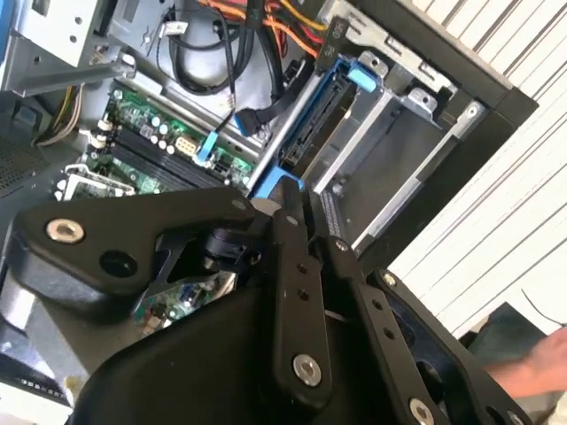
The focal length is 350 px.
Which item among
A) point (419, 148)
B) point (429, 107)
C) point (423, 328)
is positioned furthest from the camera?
point (419, 148)

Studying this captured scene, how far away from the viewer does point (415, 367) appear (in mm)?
77

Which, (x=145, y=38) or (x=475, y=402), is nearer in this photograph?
(x=475, y=402)

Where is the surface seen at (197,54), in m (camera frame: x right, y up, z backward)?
(-0.083, 0.153, -0.338)

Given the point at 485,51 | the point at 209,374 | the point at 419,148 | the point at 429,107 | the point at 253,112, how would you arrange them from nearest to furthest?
the point at 209,374 < the point at 429,107 < the point at 419,148 < the point at 253,112 < the point at 485,51

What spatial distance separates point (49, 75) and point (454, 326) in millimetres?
537

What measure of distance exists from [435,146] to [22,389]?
1.265 ft

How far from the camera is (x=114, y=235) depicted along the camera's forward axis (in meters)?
0.074

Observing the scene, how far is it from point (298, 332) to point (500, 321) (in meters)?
0.773

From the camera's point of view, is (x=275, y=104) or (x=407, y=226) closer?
(x=407, y=226)

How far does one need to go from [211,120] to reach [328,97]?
0.191m

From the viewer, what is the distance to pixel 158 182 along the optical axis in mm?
385

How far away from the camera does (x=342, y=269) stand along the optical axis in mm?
109

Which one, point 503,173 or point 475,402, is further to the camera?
point 503,173

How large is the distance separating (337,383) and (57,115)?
1.303 ft

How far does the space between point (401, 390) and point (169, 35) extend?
0.329m

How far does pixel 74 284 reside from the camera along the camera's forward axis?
0.062 m

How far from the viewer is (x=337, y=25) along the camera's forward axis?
158 mm

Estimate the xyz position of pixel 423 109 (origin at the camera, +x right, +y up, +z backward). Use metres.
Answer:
(0.082, 0.060, -0.204)

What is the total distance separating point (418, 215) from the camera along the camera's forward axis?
21.6 cm

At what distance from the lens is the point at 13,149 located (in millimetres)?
334

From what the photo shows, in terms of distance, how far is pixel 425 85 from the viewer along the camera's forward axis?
0.191 meters

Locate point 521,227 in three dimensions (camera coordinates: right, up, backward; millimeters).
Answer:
(286, -18, -416)
